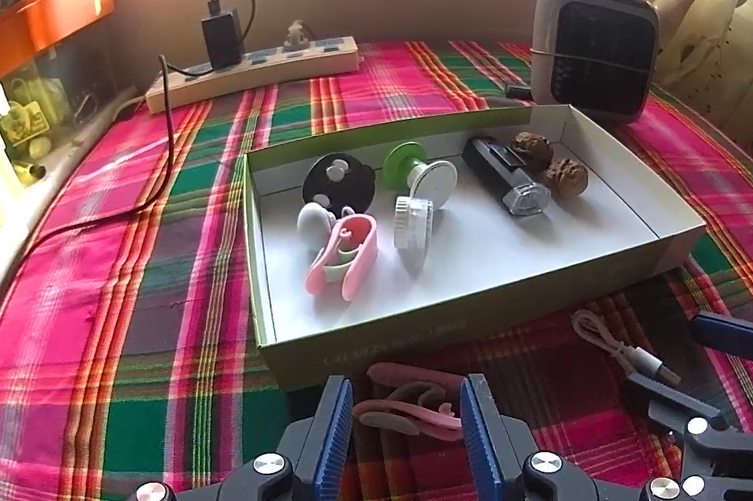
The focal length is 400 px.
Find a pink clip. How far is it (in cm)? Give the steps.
Position in the image: (352, 248)
Endpoints: (326, 246), (368, 270)
Apparent span = √((368 − 326)² + (270 − 246)²) = 48 px
Actual span ≈ 2.4 cm
Depth = focal length × actual span ÷ apparent span = 400 × 2.4 ÷ 48 = 20.0 cm
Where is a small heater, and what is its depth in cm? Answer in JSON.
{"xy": [594, 45], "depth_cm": 26.8}
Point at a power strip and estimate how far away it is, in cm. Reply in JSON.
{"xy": [268, 66], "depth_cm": 37.4}
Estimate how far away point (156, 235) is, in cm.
22.9
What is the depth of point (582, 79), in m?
0.292
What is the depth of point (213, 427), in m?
0.150
